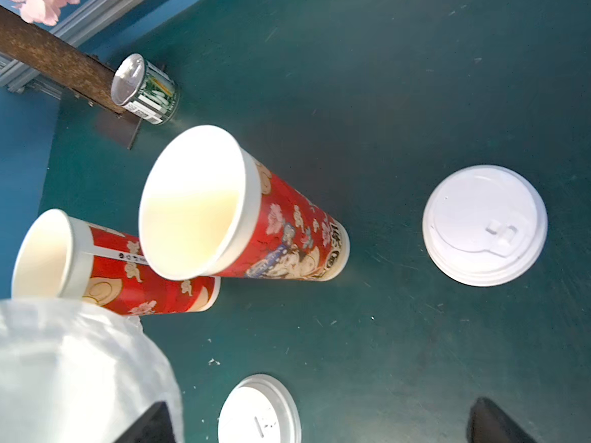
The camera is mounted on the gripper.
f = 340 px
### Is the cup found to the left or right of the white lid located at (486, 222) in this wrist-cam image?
left

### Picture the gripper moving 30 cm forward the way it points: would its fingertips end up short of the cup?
no

